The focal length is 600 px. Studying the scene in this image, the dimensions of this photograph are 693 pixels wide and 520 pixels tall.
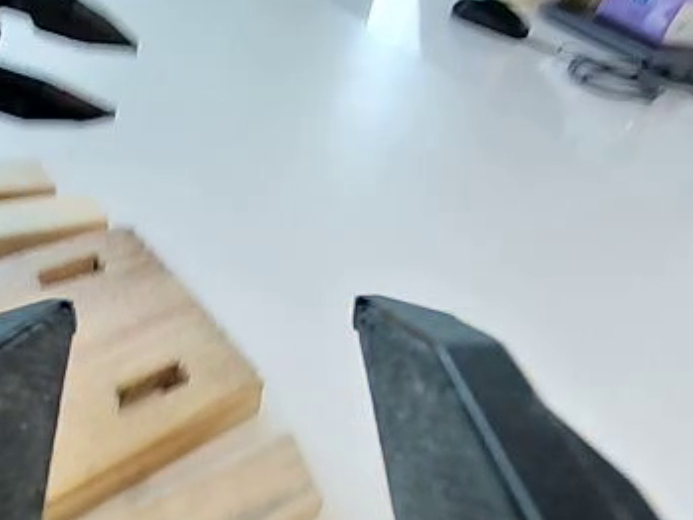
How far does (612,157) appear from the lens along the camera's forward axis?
650 millimetres

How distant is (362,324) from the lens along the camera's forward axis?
0.342ft

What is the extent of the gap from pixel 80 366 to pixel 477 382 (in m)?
0.225

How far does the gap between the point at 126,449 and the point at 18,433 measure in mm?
170

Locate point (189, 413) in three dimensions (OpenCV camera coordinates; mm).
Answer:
(-67, 67, 251)

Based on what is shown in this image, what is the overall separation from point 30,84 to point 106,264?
4.00 inches

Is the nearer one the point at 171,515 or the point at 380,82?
the point at 171,515

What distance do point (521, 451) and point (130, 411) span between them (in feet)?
0.699

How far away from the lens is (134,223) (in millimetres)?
374

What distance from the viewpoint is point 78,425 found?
0.229m

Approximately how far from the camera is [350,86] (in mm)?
635

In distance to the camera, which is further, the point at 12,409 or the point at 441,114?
the point at 441,114

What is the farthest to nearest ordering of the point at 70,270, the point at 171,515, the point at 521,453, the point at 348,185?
the point at 348,185 > the point at 70,270 > the point at 171,515 > the point at 521,453

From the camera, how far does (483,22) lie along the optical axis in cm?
87.0

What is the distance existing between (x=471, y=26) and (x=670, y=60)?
259mm

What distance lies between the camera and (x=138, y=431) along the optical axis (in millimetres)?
237

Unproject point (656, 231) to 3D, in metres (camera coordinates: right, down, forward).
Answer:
(0.249, -0.023, 0.555)

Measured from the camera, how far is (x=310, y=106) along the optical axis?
57.5 centimetres

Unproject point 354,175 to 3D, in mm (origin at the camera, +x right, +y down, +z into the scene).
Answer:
(5, -68, 498)

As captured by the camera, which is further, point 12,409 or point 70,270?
point 70,270

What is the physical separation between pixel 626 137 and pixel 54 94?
0.596m

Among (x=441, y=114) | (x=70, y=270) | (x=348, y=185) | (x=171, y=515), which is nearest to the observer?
(x=171, y=515)

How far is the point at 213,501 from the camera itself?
0.229 metres
